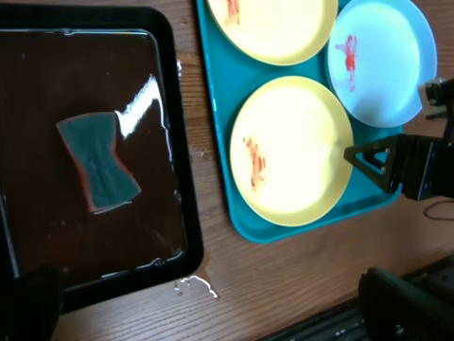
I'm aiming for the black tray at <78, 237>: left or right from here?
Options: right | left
left
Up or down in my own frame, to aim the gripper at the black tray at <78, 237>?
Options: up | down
down
